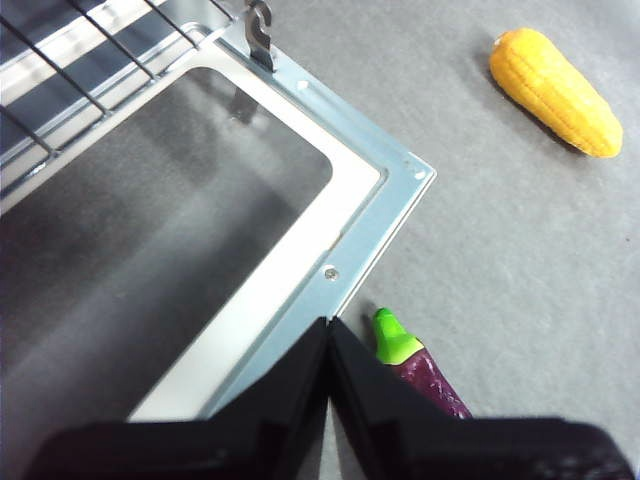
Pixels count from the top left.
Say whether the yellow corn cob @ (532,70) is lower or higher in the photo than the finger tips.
higher

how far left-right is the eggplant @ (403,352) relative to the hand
4.2 cm right

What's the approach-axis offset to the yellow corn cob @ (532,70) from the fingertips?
26.9 cm

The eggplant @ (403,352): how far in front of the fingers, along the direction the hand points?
11.2 cm

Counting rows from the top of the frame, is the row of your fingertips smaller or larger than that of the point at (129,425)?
smaller

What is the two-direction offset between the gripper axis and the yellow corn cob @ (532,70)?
15.6 cm right; 7.1 cm up

